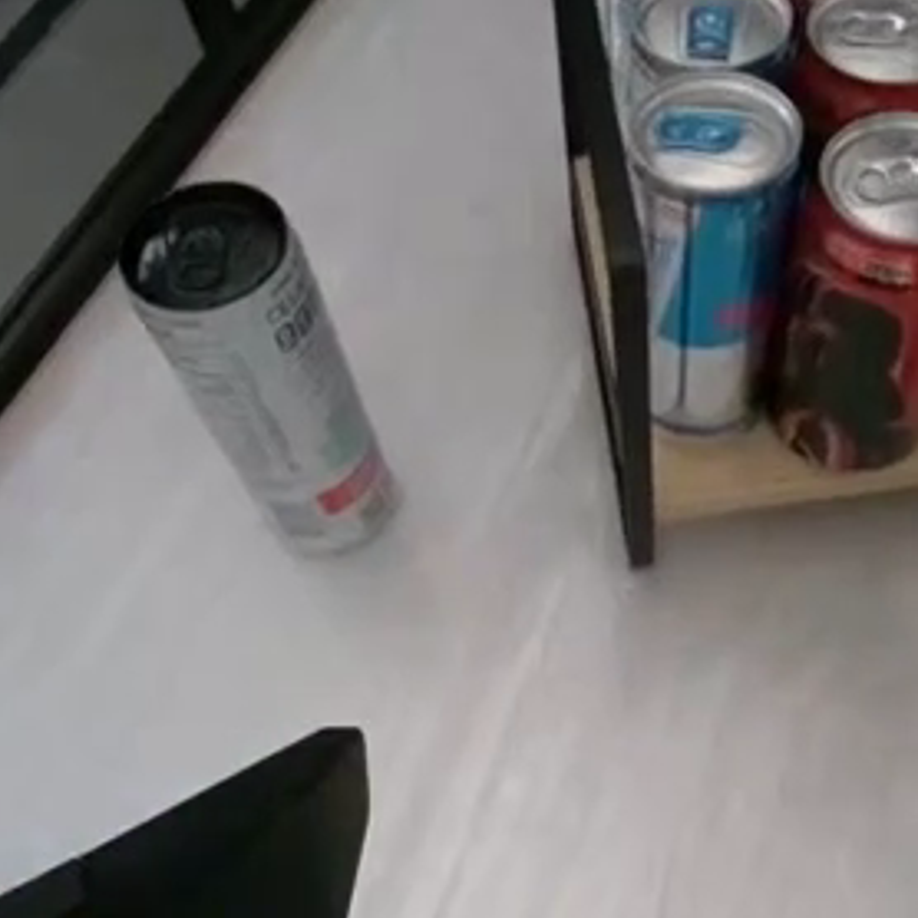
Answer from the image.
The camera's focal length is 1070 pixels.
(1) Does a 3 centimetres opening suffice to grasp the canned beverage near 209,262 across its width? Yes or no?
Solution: no
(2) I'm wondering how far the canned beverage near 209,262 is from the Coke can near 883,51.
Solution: approx. 22.6 centimetres
